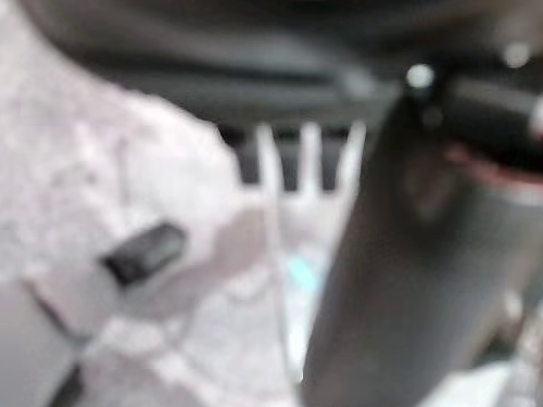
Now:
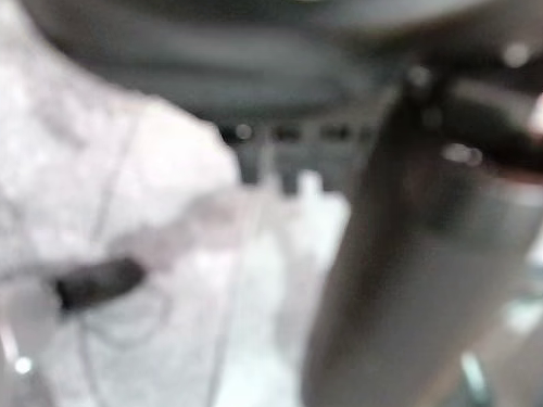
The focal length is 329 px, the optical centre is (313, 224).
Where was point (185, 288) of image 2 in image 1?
[229, 238]
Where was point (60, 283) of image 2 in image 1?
[110, 261]
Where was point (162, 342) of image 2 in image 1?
[225, 293]
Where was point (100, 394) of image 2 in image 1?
[184, 351]
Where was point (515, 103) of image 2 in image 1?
on the gripper
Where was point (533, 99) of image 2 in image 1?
on the gripper
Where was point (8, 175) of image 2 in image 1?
[21, 171]
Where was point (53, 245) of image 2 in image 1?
[91, 228]
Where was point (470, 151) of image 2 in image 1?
on the gripper
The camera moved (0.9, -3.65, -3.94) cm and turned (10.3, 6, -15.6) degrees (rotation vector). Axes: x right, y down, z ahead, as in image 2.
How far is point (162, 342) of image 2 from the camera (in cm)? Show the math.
In image 1: (225, 293)
Lens distortion: small
With the camera's turn undone = (225, 293) rotated by (-10.3, -6, 15.6) degrees = (156, 327)
Disparity in y = 327 - 342 = -15 px
Pixels from centre = 327 - 224 = 103 px
Depth = (focal length · move down - pixels from centre · move ahead) / disparity = (329 · (-3.65) - 103 · (-3.94)) / (-15) = (-1200.85 - (-405.82)) / (-15) = -795.03 / (-15) = 53.0 cm
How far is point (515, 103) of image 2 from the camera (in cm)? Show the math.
In image 1: it moves with the camera, so can't triangulate
Estimated depth ≈ 5.4 cm
